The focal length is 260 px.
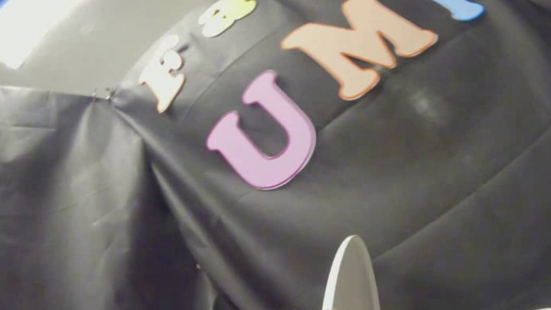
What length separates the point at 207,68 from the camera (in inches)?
34.47

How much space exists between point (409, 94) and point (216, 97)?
1.924ft

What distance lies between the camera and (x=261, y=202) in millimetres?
695

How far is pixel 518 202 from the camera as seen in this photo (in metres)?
0.37

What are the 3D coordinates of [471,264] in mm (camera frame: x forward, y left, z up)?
(400, -438, -268)

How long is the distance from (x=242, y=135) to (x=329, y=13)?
1.677 ft

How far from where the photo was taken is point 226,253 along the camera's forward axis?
2.167 feet

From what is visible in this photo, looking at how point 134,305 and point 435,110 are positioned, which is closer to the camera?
point 134,305

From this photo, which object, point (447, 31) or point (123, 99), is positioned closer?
point (447, 31)

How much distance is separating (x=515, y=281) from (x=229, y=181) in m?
0.85

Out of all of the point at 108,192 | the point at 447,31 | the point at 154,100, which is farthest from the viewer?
the point at 154,100

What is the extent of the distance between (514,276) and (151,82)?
1.51 metres

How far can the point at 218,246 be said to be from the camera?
0.67 metres

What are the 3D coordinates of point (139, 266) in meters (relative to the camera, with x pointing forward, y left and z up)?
(0.497, 0.343, -0.281)

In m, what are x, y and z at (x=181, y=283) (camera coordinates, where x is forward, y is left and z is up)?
(0.517, 0.245, -0.337)

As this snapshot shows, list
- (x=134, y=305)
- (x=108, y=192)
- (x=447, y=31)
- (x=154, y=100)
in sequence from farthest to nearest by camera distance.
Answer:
(x=154, y=100) → (x=108, y=192) → (x=447, y=31) → (x=134, y=305)

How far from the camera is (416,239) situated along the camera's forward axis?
48.3cm

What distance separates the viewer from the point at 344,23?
0.64 meters

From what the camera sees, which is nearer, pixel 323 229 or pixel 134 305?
pixel 134 305

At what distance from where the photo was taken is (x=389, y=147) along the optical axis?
1.819ft

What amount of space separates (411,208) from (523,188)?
0.956 ft

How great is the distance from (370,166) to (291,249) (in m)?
0.32

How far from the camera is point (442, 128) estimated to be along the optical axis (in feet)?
1.63
